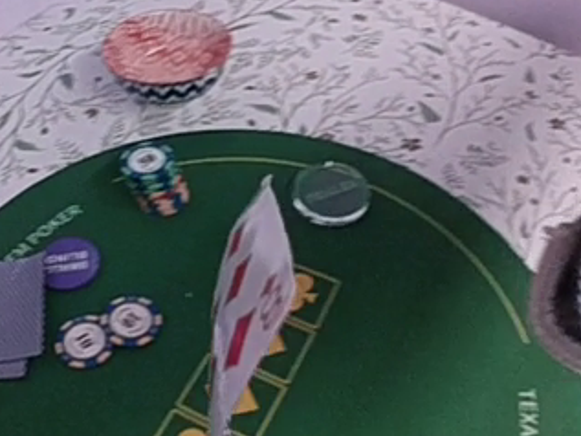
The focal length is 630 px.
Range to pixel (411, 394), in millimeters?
approx. 389 millimeters
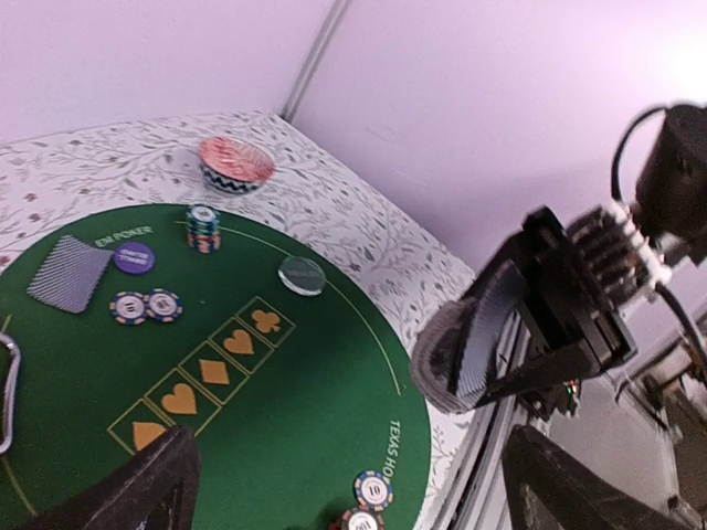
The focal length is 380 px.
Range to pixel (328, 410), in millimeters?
approx. 354 millimeters
